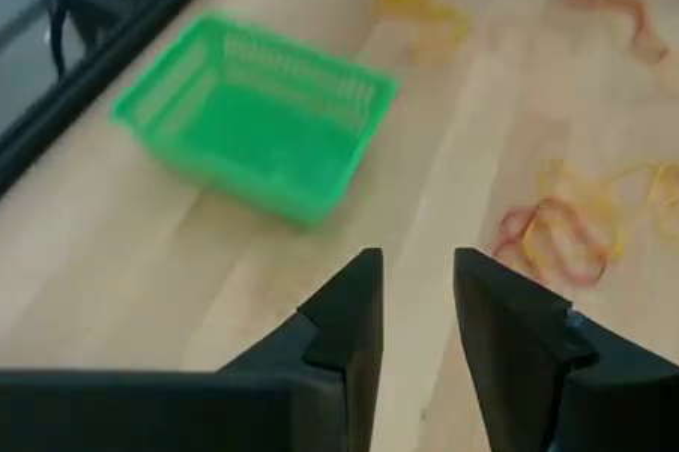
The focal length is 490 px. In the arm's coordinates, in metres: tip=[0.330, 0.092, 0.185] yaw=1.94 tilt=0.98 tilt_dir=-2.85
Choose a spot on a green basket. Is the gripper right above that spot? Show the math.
Green basket: at (256, 111)
Going straight down, the gripper lands at: (356, 434)
Offset right in the image ≈ -0.082 m
Offset up in the image ≈ 0.220 m
Image right, in the arm's axes = (cos(yaw), sin(yaw)) = (cos(1.94), sin(1.94)) = (-0.361, 0.933)
Image up, in the arm's axes = (-sin(yaw), cos(yaw)) = (-0.933, -0.361)
Move = offset right × image right + offset up × image up = -0.082 × (-0.361, 0.933) + 0.220 × (-0.933, -0.361) = (-0.176, -0.156) m
Goal = tip + move = (0.330, 0.092) + (-0.176, -0.156) = (0.154, -0.064) m
Distance to move = √((-0.176)² + (-0.156)²) = 0.235 m
Lined up (within 0.02 m)? 0.235 ≥ 0.02, so no
